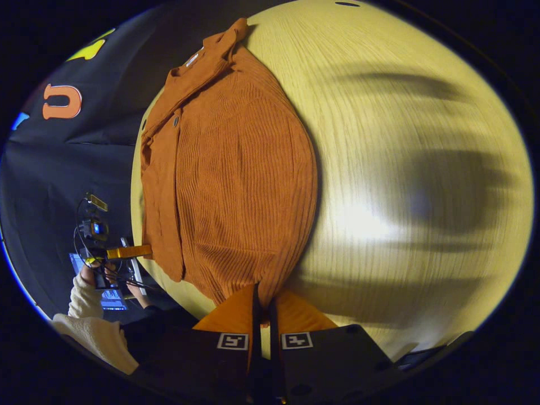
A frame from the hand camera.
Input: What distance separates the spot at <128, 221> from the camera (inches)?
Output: 40.4
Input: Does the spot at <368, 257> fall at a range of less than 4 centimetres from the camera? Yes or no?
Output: No
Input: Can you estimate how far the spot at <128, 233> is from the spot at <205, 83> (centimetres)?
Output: 132.5
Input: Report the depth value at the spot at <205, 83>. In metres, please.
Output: 0.203
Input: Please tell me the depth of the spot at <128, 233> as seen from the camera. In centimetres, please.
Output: 101.6
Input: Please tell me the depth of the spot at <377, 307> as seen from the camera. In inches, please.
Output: 3.4
